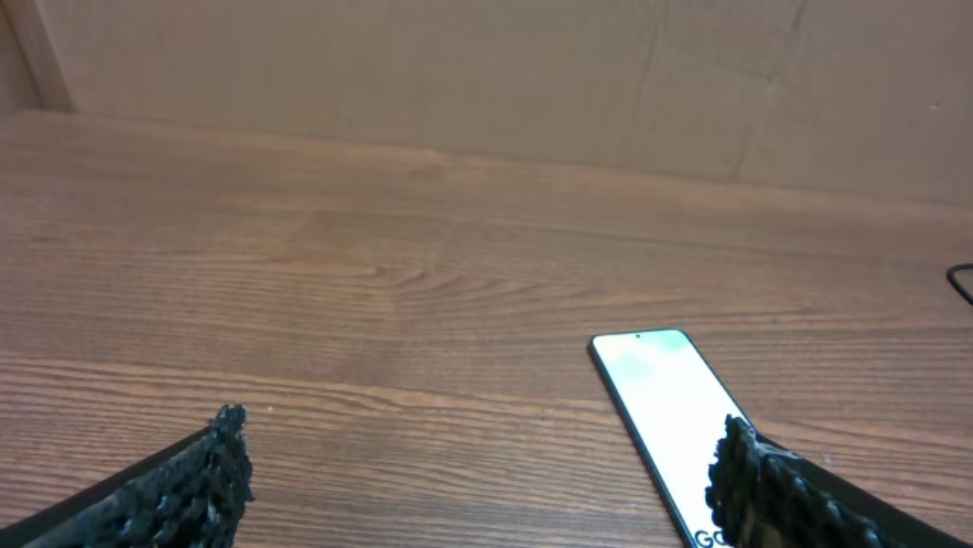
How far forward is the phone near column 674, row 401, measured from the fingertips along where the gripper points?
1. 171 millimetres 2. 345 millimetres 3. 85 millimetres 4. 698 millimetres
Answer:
1
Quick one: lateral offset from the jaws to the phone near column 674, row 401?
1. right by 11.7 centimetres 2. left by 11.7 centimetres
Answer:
1
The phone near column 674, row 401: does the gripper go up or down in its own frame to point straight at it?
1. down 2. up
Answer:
1
